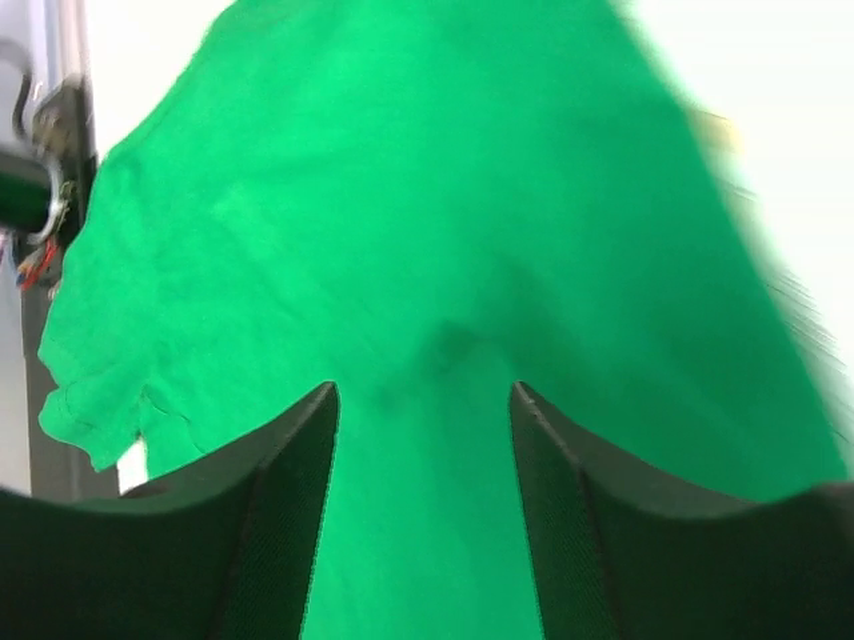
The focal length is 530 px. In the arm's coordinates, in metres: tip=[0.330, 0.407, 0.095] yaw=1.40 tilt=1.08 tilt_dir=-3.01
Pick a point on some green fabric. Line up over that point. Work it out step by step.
Green fabric: at (422, 206)
Spot straight below the gripper: (510, 393)
Error right in the picture ≈ -0.040 m
Error up in the picture ≈ 0.083 m
Picture right, in the arm's axes = (cos(yaw), sin(yaw)) = (cos(1.40), sin(1.40)) = (0.170, 0.985)
Picture up, in the arm's axes = (-sin(yaw), cos(yaw)) = (-0.985, 0.170)
Move = error right × picture right + error up × picture up = -0.040 × (0.170, 0.985) + 0.083 × (-0.985, 0.170) = (-0.089, -0.025) m
Goal = tip + move = (0.330, 0.407) + (-0.089, -0.025) = (0.241, 0.382) m
Distance to move = √((-0.089)² + (-0.025)²) = 0.092 m
Lined up already (within 0.02 m)? 0.092 ≥ 0.02, so no
